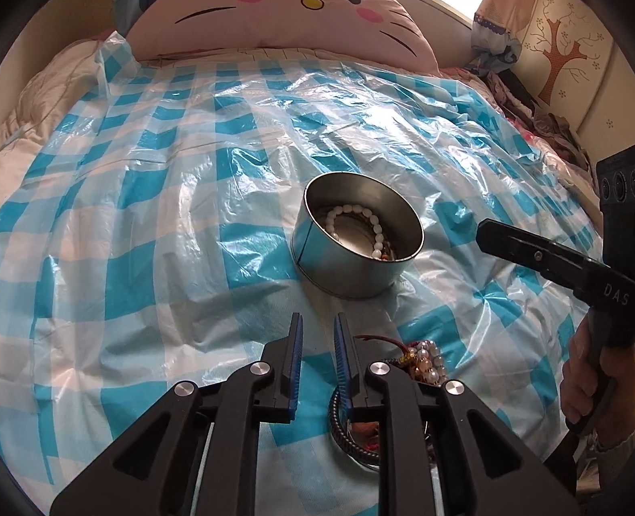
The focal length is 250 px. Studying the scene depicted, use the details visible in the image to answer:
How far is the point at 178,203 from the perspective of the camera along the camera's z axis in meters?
0.184

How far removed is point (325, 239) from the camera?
0.157 m

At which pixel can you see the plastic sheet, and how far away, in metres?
(155, 237), 0.165 metres

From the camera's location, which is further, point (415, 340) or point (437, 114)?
point (437, 114)

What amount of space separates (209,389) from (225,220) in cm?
14.4

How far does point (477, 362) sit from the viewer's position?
0.523 feet

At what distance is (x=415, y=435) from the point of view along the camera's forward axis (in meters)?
0.047

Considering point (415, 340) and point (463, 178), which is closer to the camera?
point (415, 340)

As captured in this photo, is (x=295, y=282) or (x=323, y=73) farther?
(x=323, y=73)

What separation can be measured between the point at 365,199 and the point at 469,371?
17.8 centimetres

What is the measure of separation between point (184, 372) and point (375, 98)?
574 millimetres

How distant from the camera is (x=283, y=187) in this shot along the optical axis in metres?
0.231

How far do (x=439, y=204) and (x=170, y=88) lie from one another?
0.569 metres

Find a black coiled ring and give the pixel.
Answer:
(340,427)

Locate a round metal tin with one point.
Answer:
[357, 246]

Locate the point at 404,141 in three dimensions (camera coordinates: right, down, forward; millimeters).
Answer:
(131, -176, 329)

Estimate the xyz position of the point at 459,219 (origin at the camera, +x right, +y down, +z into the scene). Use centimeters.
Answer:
(16.5, -4.4, 25.4)

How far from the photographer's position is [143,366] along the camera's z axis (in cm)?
11.9

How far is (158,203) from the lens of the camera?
18.3cm

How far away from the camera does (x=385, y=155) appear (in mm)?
295

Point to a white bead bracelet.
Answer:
[357,221]
